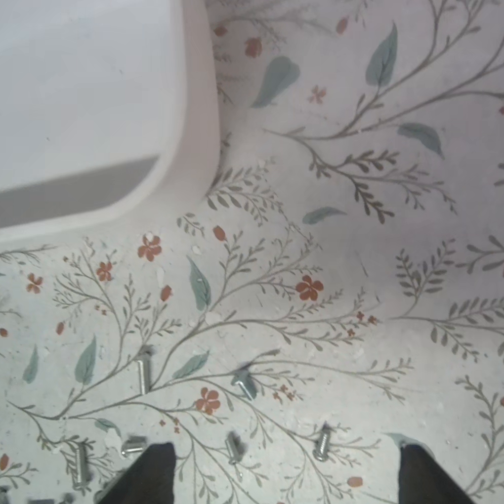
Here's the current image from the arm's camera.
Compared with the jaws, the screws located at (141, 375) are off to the left.
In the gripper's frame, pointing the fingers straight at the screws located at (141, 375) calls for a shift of 8.9 cm left and 5.8 cm down.
